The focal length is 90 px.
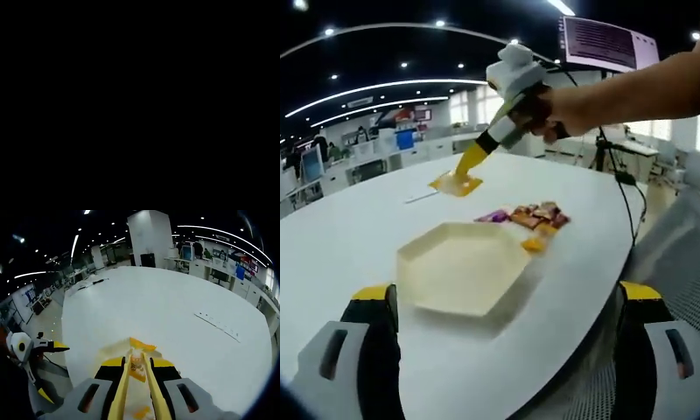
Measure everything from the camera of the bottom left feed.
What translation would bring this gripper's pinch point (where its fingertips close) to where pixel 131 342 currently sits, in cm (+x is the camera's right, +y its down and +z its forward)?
(-3.3, 2.9, 16.6)

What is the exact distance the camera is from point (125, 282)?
0.789 meters

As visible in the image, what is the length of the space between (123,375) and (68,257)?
625.2 cm

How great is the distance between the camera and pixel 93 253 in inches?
157.26

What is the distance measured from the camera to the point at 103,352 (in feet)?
0.895

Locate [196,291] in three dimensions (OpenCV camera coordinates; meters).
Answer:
(0.398, -0.170, 0.523)

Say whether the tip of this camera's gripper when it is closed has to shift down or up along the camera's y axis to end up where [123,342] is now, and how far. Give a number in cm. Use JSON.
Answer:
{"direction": "down", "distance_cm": 2.7}

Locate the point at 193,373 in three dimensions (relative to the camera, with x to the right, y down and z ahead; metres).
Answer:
(0.163, 0.164, 0.196)

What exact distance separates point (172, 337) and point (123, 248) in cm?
575.7

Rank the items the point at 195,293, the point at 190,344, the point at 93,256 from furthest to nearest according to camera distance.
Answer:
the point at 93,256 > the point at 195,293 > the point at 190,344

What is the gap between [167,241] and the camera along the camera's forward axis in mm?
2154

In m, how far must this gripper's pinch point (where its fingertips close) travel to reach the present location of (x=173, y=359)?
0.170

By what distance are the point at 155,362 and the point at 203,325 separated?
1.138 ft

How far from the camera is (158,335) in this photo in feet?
1.070

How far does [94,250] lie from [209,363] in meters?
6.184

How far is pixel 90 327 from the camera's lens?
15.94 inches

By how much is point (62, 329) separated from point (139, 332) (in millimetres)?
484

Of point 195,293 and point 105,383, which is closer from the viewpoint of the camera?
point 105,383

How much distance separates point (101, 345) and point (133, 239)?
134.98 inches

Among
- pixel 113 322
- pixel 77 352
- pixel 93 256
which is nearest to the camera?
pixel 77 352

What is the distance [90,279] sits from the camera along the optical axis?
1.141 meters

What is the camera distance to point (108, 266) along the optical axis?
15.881 ft

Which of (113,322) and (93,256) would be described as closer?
(113,322)

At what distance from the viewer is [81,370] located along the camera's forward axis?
0.798ft

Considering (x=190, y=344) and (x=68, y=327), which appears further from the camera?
(x=68, y=327)

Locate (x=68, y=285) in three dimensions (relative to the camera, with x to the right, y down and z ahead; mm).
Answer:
(-4205, -1921, 4133)

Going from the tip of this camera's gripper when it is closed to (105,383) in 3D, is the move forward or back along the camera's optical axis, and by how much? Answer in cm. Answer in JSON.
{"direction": "back", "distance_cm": 7.7}
